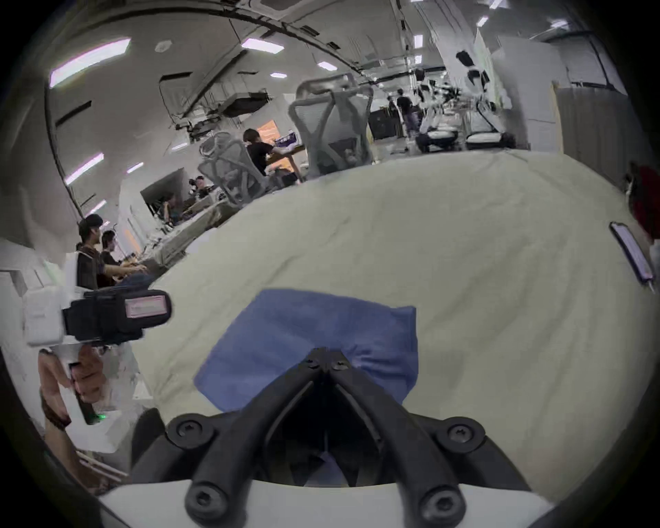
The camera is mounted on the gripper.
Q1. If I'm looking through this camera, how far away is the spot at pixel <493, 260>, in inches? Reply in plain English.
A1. The spot at pixel <493, 260> sits 7.8 in from the camera.

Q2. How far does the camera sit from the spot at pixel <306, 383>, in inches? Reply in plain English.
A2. The distance between the lens and the spot at pixel <306, 383> is 3.0 in.

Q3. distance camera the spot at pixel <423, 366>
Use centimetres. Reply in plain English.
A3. Looking through the camera, the spot at pixel <423, 366> is about 14.6 cm away.

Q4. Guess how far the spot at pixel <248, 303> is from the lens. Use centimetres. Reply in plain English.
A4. Along the camera's viewing axis, the spot at pixel <248, 303> is 31.3 cm out.

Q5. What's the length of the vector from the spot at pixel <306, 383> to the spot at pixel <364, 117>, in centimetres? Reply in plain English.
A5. Measured point to point, the spot at pixel <306, 383> and the spot at pixel <364, 117> are 126.6 cm apart.

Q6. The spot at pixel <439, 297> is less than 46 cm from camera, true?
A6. Yes.

